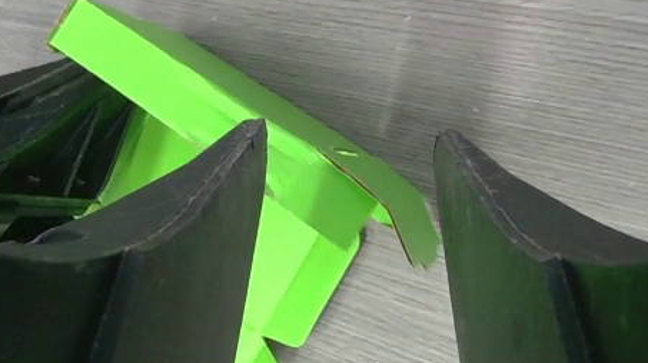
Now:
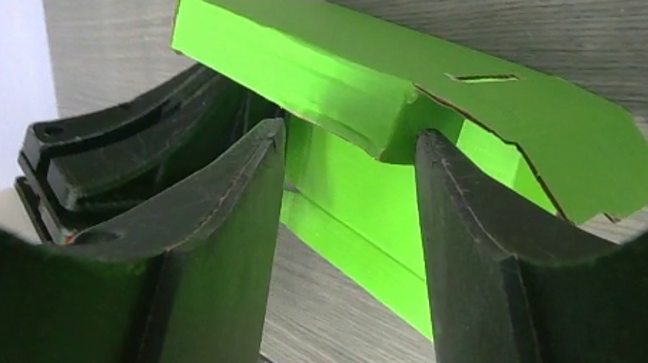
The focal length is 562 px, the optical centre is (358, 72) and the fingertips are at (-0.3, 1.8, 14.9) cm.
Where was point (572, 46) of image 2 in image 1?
[387, 137]
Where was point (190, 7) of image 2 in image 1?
[85, 14]
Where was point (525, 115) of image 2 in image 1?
[383, 188]
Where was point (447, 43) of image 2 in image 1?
[302, 112]
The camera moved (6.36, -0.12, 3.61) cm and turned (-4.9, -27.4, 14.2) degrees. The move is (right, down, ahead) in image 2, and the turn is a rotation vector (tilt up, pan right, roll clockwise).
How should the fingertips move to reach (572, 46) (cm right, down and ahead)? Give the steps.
Same point in image 1: (387, 137)
Lens distortion: small
With the camera's turn undone = (387, 137) rotated by (4.9, 27.4, -14.2) degrees = (695, 47)
Parallax in x = 695 - 572 = 123 px
Pixels from centre = 695 - 358 = 337 px
Depth = (focal length · move right - pixels from centre · move ahead) / parallax = (562 · 6.36 - 337 · 3.61) / 123 = (3574.32 - 1216.57) / 123 = 2357.75 / 123 = 19.2 cm
Right of the camera = (x - centre x) · depth / focal length = (572 - 358) · 19.2 / 562 = 7.3 cm
Down from the camera = (y - centre y) · depth / focal length = (46 - 72) · 19.2 / 562 = -0.9 cm
From the fingertips = (right, down, depth) - fingertips = (7.3, -0.9, 19.2) - (-0.3, 1.8, 14.9) = (7.6, -2.7, 4.3) cm
Between the fingers? no
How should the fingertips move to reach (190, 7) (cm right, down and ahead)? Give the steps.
Same point in image 1: (85, 14)
Lens distortion: small
With the camera's turn undone = (85, 14) rotated by (4.9, 27.4, -14.2) degrees = (359, 4)
Parallax in x = 359 - 190 = 169 px
Pixels from centre = 359 - 358 = 1 px
Depth = (focal length · move right - pixels from centre · move ahead) / parallax = (562 · 6.36 - 1 · 3.61) / 169 = (3574.32 - 3.61) / 169 = 3570.71 / 169 = 21.1 cm
Right of the camera = (x - centre x) · depth / focal length = (190 - 358) · 21.1 / 562 = -6.3 cm
Down from the camera = (y - centre y) · depth / focal length = (7 - 72) · 21.1 / 562 = -2.4 cm
From the fingertips = (right, down, depth) - fingertips = (-6.3, -2.4, 21.1) - (-0.3, 1.8, 14.9) = (-6.0, -4.2, 6.2) cm
Between the fingers? no
